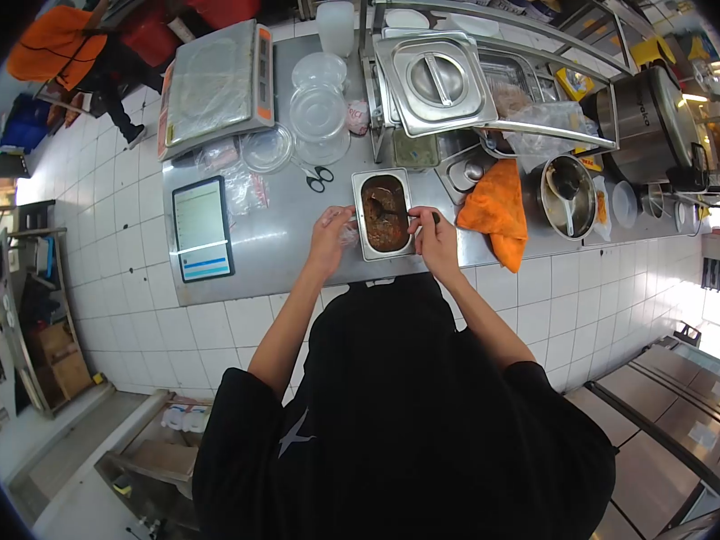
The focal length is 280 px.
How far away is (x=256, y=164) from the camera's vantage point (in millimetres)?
596

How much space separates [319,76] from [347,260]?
465 millimetres

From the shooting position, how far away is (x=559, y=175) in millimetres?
599

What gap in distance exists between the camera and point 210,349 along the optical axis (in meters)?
1.57

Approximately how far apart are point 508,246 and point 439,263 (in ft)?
0.98

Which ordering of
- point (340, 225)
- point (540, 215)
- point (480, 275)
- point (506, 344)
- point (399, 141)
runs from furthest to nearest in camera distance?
point (480, 275)
point (540, 215)
point (399, 141)
point (340, 225)
point (506, 344)

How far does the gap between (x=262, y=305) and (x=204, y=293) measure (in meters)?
0.92

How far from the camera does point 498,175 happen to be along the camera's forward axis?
0.60m

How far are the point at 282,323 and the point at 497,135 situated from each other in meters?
0.57

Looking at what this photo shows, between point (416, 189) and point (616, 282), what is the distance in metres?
2.36

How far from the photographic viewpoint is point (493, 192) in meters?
0.59

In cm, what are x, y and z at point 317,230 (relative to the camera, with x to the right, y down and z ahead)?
(-7.9, -7.2, 50.4)

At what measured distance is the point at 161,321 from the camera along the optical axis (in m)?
1.54

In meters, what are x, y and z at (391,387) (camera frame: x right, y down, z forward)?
(0.151, 0.577, 1.271)

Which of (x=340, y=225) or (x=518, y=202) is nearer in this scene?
(x=340, y=225)

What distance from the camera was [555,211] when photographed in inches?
25.70

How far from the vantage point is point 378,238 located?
613mm

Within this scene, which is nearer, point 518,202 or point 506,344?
point 506,344

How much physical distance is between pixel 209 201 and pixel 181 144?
0.553 feet

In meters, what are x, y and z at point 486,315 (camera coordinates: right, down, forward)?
(0.216, 0.076, 0.431)

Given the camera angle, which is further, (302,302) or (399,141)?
(399,141)

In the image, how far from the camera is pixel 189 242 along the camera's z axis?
0.62 meters

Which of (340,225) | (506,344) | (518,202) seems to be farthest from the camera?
(518,202)
